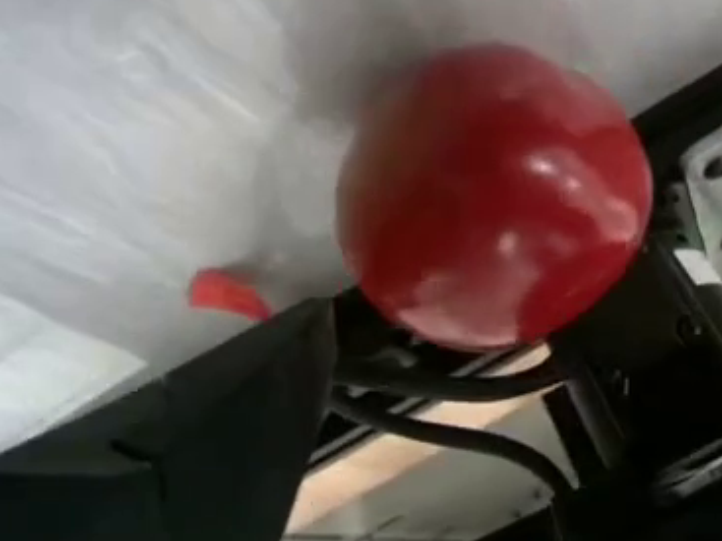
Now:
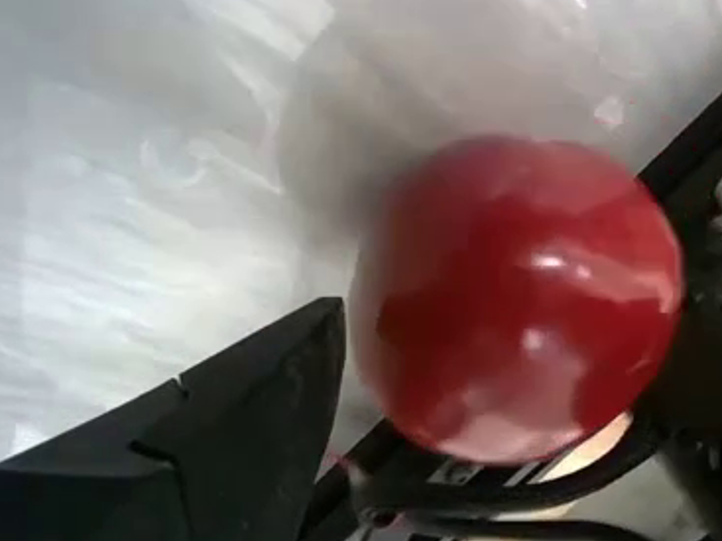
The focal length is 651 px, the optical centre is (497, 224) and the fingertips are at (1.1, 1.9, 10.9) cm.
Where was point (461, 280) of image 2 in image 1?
[460, 168]
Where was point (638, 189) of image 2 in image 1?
[629, 129]
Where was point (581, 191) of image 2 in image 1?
[583, 112]
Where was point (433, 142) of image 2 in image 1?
[448, 43]
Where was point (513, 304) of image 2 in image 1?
[501, 201]
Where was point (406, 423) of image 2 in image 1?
[375, 293]
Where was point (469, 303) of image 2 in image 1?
[461, 192]
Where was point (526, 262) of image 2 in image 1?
[524, 163]
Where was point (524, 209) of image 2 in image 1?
[532, 114]
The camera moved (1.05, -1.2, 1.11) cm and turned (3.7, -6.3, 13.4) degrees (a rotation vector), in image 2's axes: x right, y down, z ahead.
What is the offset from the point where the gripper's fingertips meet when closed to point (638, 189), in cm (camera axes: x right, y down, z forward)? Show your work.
Match in image 1: (629, 129)
Lens distortion: small
Corrected for the turn = (629, 129) rotated by (-3.7, 6.3, -13.4) degrees = (682, 132)
Shift in y = 132 − 189 = -57 px
Pixels from centre = 132 − 224 = -92 px
Depth = (focal length × move down − pixels from centre × move ahead) / shift = (651 × (-1.2) − (-92) × 1.11) / (-57) = (-781.2 − (-102.12)) / (-57) = -679.08 / (-57) = 11.9 cm
Right of the camera = (x − centre x) × depth / focal length = (638 − 497) × 11.9 / 651 = 2.6 cm
Down from the camera = (y − centre y) × depth / focal length = (189 − 224) × 11.9 / 651 = -0.6 cm
Offset = (right, down, depth) − fingertips = (2.6, -0.6, 11.9) − (1.1, 1.9, 10.9) = (1.5, -2.5, 1.0) cm
Between the fingers? no
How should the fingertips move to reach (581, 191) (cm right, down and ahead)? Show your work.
Match in image 1: (583, 112)
Lens distortion: small
Corrected for the turn = (583, 112) rotated by (-3.7, 6.3, -13.4) degrees = (631, 128)
Shift in y = 128 − 191 = -63 px
Pixels from centre = 128 − 224 = -96 px
Depth = (focal length × move down − pixels from centre × move ahead) / shift = (651 × (-1.2) − (-96) × 1.11) / (-63) = (-781.2 − (-106.56)) / (-63) = -674.64 / (-63) = 10.7 cm
Right of the camera = (x − centre x) × depth / focal length = (581 − 497) × 10.7 / 651 = 1.4 cm
Down from the camera = (y − centre y) × depth / focal length = (191 − 224) × 10.7 / 651 = -0.5 cm
Offset = (right, down, depth) − fingertips = (1.4, -0.5, 10.7) − (1.1, 1.9, 10.9) = (0.3, -2.4, -0.2) cm
Between the fingers? no
